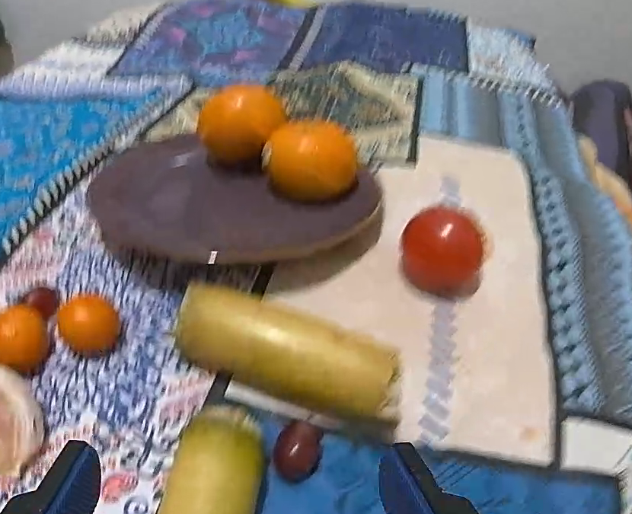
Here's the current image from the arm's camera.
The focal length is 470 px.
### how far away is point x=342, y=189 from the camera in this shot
About 30.9cm.

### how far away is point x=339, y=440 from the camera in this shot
About 19.9cm.

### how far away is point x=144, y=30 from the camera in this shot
About 53.9cm.

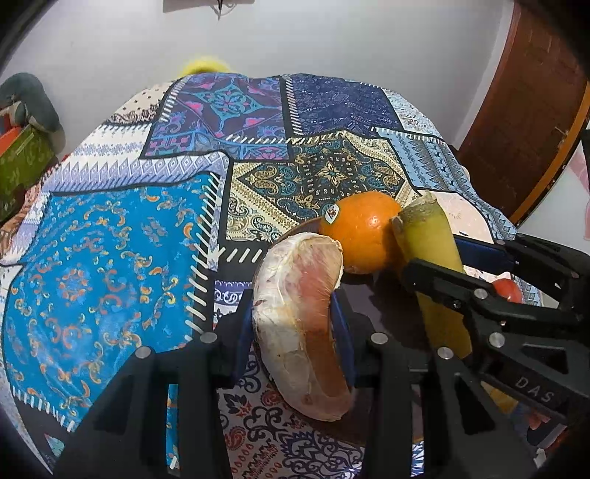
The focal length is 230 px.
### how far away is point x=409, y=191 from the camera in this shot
About 26.0cm.

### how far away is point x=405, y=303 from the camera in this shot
About 16.1cm.

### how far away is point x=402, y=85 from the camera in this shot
About 110.7cm.

